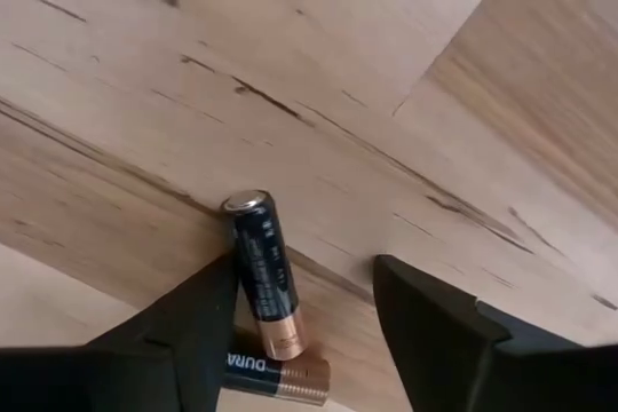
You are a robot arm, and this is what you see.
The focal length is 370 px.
the black-and-copper battery at pixel (x=267, y=275) side relative to gripper (left/right) = left
